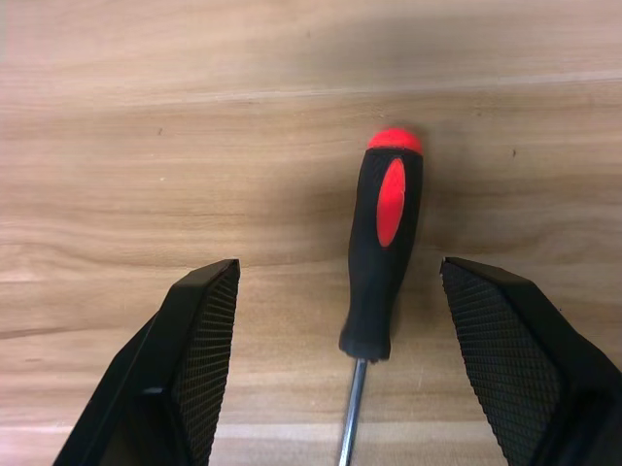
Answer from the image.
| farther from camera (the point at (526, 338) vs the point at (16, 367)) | The point at (16, 367) |
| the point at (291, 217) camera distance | 16.3 cm |
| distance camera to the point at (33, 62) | 19.7 cm |
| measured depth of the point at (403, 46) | 17.5 cm |
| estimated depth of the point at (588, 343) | 6.3 cm |
